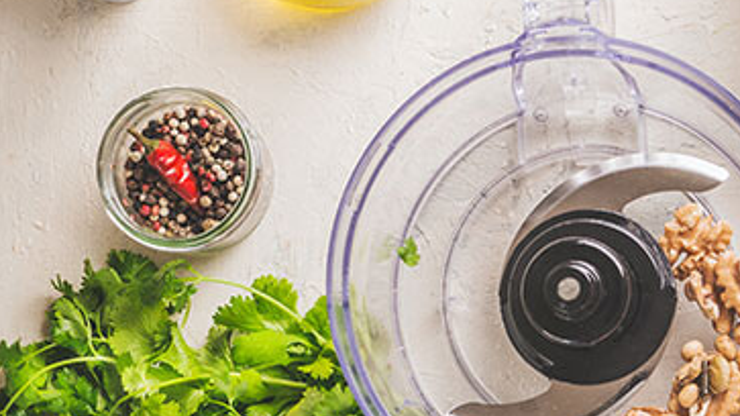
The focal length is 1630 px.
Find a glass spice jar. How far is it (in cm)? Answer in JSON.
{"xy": [204, 176], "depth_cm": 59.0}
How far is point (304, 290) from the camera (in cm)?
61.0
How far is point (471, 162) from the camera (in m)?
0.60
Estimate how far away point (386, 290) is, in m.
0.59
